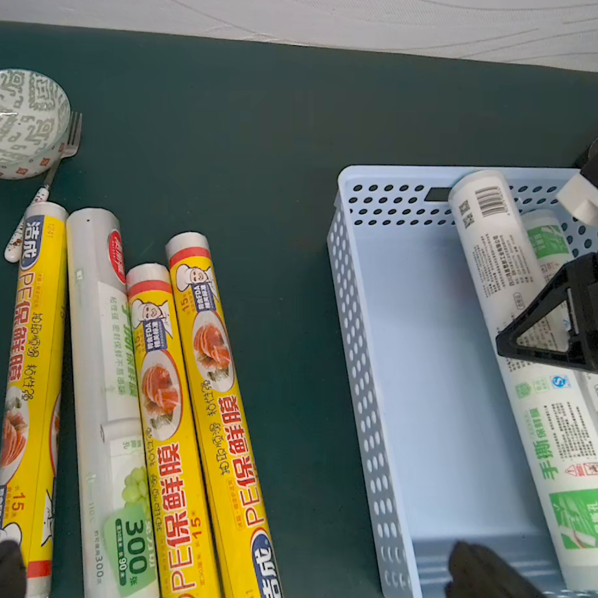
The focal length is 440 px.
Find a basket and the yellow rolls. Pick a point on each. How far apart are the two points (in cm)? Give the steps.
Basket: pixel (375, 384), depth ≈ 30.8 cm
Yellow rolls: pixel (219, 443), depth ≈ 32.5 cm
Offset in the image plane ≈ 11.9 cm
Depth offset = 32.5 - 30.8 = 1.7 cm
Distance = sqrt(offset in the image plane^2 + depth offset^2) = sqrt(11.9^2 + 1.7^2) = 12.0 cm
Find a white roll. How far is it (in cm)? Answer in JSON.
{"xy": [573, 443], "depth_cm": 31.0}
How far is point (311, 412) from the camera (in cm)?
37.7
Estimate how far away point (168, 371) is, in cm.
34.6
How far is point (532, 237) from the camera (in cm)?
41.7
